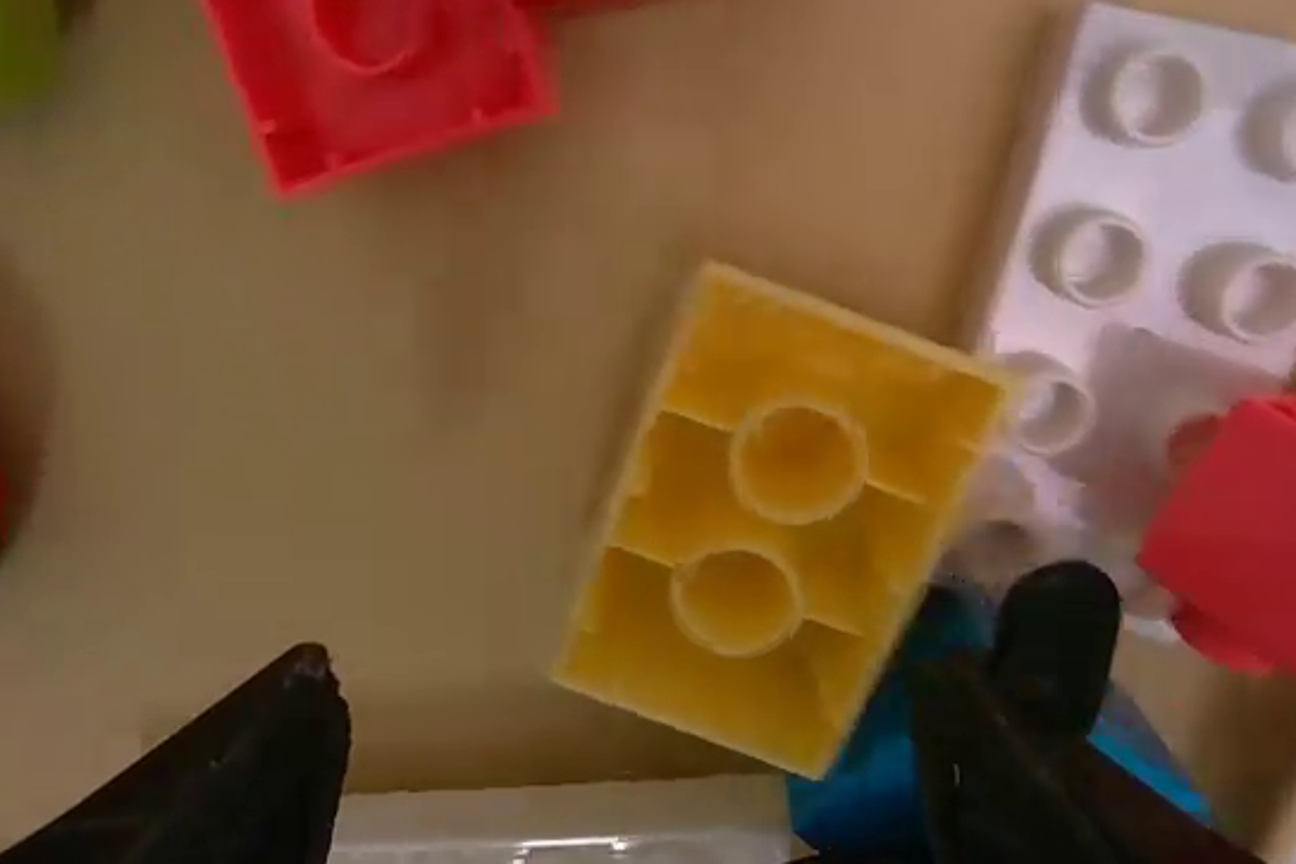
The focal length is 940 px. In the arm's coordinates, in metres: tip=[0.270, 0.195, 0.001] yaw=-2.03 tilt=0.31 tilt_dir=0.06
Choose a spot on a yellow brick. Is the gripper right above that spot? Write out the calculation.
Yellow brick: pixel (795, 464)
Where the gripper would land: (634, 664)
Offset right in the image ≈ 0.017 m
Offset up in the image ≈ 0.023 m
Image right, in the arm's axes = (cos(yaw), sin(yaw)) = (cos(-2.03), sin(-2.03)) = (-0.443, -0.896)
Image up, in the arm's axes = (-sin(yaw), cos(yaw)) = (0.896, -0.443)
Move = offset right · image right + offset up · image up = 0.017 · (-0.443, -0.896) + 0.023 · (0.896, -0.443) = (0.013, -0.025) m
New position = tip + move = (0.270, 0.195) + (0.013, -0.025) = (0.283, 0.170) m
Distance to move = √(0.013² + (-0.025)²) = 0.028 m
Lined up (within 0.02 m)? 0.028 ≥ 0.02, so no
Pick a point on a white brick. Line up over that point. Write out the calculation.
White brick: pixel (1149, 208)
Where the gripper would land: (634, 664)
Offset right in the image ≈ 0.053 m
Offset up in the image ≈ 0.049 m
Image right, in the arm's axes = (cos(yaw), sin(yaw)) = (cos(-2.03), sin(-2.03)) = (-0.443, -0.896)
Image up, in the arm's axes = (-sin(yaw), cos(yaw)) = (0.896, -0.443)
Move = offset right · image right + offset up · image up = 0.053 · (-0.443, -0.896) + 0.049 · (0.896, -0.443) = (0.020, -0.069) m
New position = tip + move = (0.270, 0.195) + (0.020, -0.069) = (0.290, 0.126) m
Distance to move = √(0.020² + (-0.069)²) = 0.072 m
Lined up before the move (within 0.02 m)? 0.072 ≥ 0.02, so no
